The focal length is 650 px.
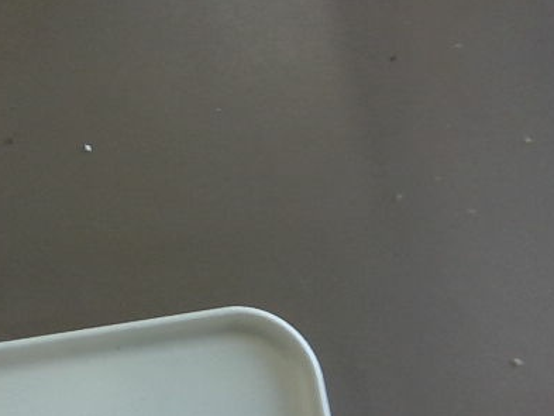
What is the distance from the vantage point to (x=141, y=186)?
0.970 feet

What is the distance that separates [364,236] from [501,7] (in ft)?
0.424

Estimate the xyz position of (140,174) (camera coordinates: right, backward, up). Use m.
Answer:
(-0.063, -0.297, 0.016)

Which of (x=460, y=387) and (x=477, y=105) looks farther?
(x=477, y=105)

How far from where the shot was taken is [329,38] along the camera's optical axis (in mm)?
314

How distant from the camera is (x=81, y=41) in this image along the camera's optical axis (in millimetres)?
307

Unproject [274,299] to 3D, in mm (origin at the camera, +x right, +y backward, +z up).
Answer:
(-1, -290, -41)

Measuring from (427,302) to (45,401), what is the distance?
0.562ft

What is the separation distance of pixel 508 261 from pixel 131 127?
0.590 ft

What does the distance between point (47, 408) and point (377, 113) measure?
0.198 meters

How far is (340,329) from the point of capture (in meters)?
0.289

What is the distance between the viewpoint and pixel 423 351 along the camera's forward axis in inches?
11.38

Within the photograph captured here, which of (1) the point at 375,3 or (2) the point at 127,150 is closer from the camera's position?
(2) the point at 127,150

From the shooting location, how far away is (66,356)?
0.276m

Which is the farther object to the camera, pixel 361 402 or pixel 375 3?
pixel 375 3

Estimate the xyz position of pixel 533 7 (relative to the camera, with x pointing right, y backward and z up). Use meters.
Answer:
(0.121, -0.322, 0.095)

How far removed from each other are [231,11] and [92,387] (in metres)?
0.186

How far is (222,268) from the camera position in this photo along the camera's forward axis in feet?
0.954

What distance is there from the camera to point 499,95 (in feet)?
1.027

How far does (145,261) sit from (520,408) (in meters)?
0.172

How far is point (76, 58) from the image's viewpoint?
1.002 ft
